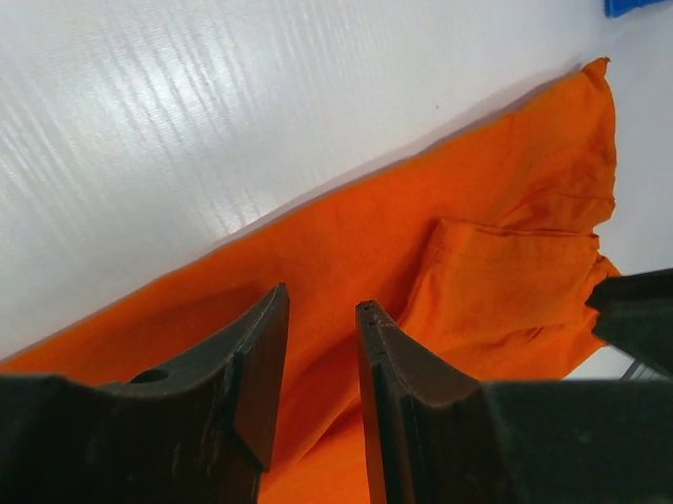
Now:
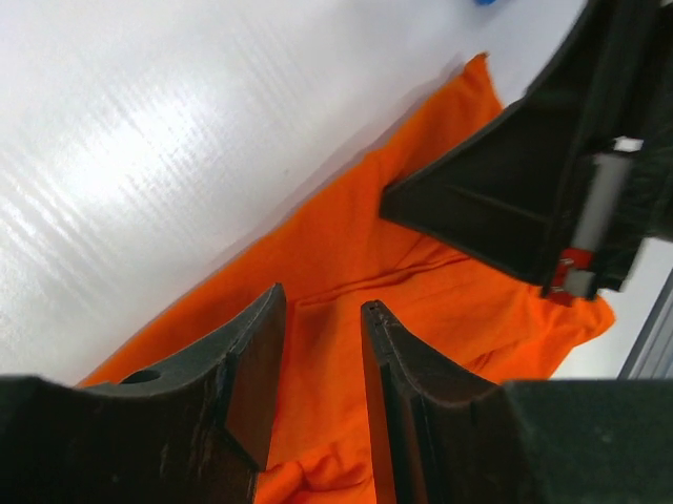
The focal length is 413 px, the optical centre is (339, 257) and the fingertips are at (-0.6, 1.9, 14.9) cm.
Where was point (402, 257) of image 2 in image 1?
[503, 216]
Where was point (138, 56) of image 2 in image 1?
out of view
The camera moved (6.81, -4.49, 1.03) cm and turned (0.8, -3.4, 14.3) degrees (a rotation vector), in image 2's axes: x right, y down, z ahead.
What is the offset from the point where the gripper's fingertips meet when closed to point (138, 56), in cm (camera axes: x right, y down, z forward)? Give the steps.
Match in image 1: out of view, so can't triangulate
Depth by eye ~ 14.7 cm
Right of the camera ~ -7.3 cm
Down from the camera ~ -7.3 cm
From the fingertips = (right, down, depth) - fingertips = (-7.3, -7.3, 14.7) - (-0.6, 1.9, 14.9) = (-6.7, -9.2, -0.2) cm
Between the fingers? no
